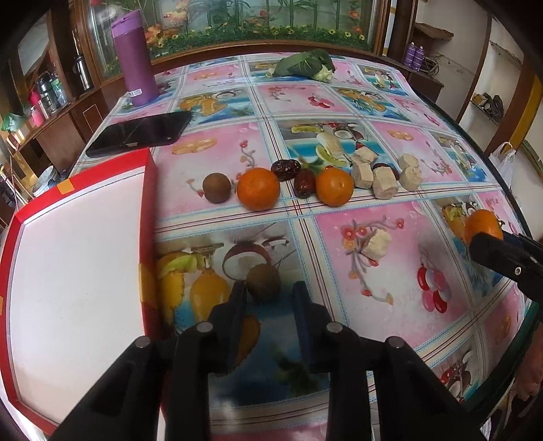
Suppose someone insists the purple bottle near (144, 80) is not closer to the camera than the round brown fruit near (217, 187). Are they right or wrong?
right
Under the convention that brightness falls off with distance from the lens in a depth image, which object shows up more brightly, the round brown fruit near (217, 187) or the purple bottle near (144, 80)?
the round brown fruit
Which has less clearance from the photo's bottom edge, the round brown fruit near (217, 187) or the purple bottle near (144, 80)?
the round brown fruit
